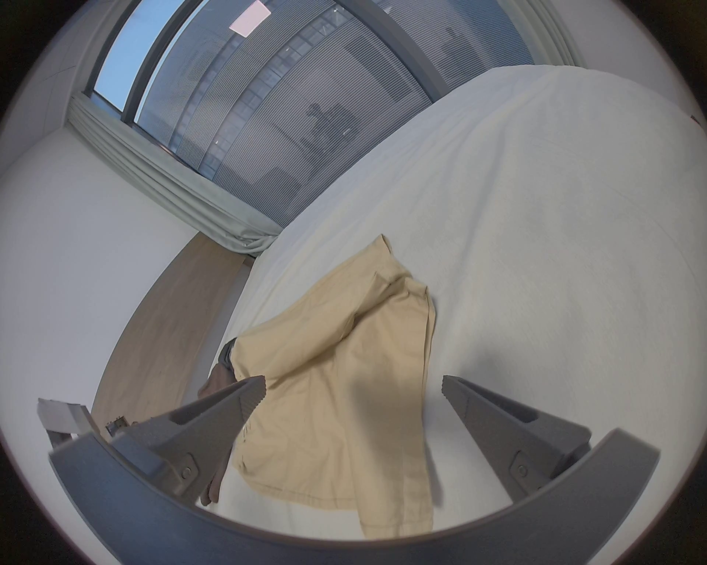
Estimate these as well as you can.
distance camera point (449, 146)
13.2 inches

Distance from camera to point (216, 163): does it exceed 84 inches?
no

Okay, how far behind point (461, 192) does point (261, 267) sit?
29.4 inches

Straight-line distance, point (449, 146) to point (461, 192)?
7.7 inches

